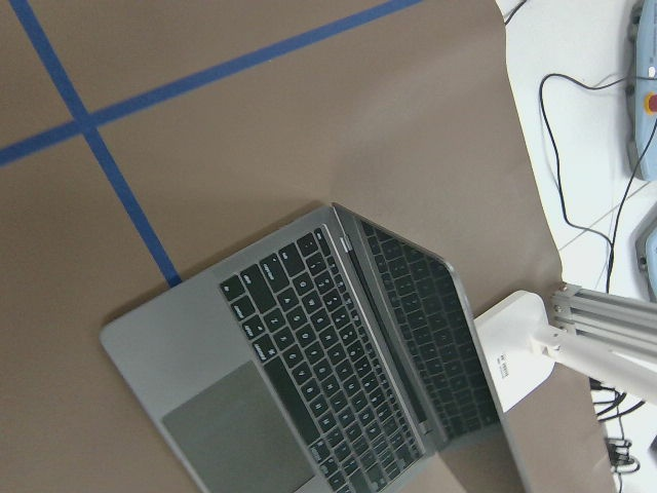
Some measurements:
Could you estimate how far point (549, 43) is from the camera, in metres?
0.683 m
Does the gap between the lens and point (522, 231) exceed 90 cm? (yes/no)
No
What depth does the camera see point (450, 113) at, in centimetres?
47.4 cm
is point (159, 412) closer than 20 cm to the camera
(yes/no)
No
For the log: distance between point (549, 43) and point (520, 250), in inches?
13.5 in
